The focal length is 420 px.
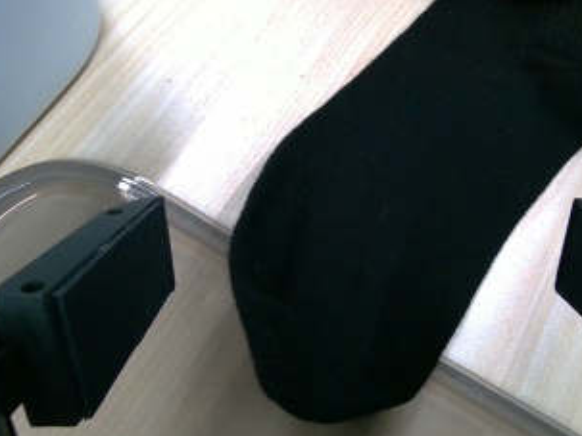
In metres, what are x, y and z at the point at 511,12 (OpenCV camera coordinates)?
(0.094, -0.088, 0.167)

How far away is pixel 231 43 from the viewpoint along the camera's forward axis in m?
0.157

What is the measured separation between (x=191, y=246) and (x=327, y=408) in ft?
0.213

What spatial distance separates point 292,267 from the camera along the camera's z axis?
135mm

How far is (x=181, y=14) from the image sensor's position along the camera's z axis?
0.520 feet

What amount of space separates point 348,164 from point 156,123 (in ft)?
0.220

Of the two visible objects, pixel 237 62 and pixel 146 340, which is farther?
pixel 237 62

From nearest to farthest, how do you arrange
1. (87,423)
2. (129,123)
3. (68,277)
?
(68,277) < (87,423) < (129,123)

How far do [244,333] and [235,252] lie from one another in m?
0.025

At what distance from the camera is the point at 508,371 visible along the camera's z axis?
0.131 m

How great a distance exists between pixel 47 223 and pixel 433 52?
14.9 cm

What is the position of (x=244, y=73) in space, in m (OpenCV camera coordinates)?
(-0.016, -0.052, 0.154)

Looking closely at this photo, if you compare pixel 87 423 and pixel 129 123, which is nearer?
pixel 87 423

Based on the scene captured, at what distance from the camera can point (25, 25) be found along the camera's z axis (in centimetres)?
11.8

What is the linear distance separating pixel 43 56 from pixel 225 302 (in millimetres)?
90

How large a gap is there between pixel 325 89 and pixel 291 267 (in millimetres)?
68

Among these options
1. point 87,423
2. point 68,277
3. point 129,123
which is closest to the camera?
point 68,277

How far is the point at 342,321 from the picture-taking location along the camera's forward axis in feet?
0.430

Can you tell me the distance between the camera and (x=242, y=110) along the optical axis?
0.150 metres

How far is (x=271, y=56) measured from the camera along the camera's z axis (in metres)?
0.156

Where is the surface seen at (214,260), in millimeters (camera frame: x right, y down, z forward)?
(-24, 13, 135)

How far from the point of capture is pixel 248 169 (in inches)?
5.68

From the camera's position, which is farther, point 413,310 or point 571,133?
point 571,133
